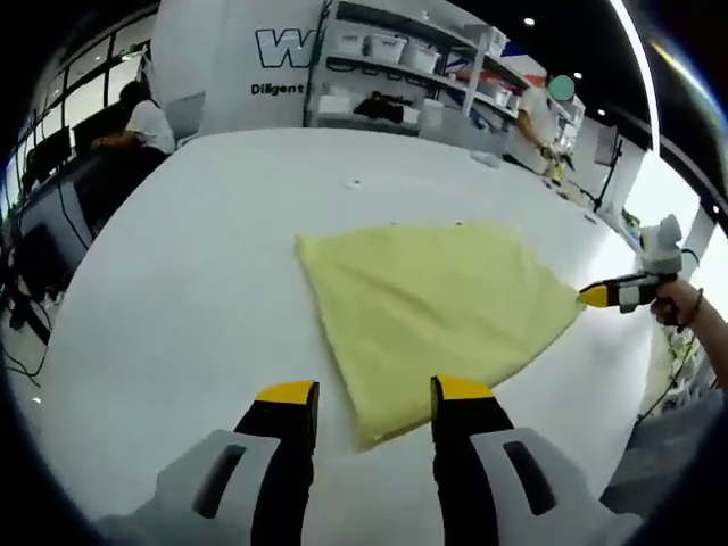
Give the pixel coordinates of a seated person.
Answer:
[137, 120]

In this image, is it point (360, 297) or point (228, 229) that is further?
point (228, 229)

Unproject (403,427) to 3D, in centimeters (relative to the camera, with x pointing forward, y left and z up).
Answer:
(13.6, -2.2, -10.2)

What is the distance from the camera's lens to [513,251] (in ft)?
1.06

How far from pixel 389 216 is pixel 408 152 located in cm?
47.3

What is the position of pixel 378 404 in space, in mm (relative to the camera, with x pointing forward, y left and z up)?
(146, -6, -88)

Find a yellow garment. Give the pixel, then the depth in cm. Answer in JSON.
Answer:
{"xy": [432, 302], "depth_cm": 22.2}

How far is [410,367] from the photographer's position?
0.17 m

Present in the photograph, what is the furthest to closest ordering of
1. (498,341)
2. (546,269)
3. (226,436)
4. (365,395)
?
(546,269), (498,341), (365,395), (226,436)

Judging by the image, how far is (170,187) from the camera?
12.95 inches

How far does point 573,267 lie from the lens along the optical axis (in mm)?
363

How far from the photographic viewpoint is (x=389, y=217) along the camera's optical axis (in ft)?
1.10

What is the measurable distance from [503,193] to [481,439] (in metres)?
0.69

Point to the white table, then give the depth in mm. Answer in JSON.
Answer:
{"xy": [171, 262], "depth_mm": 202}

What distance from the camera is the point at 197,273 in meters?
0.20

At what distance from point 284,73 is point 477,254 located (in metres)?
2.54

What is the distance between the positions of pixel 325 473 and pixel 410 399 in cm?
7.8

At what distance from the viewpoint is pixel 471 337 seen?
0.20 meters

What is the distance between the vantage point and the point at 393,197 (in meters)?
0.39

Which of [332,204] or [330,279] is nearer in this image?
[330,279]
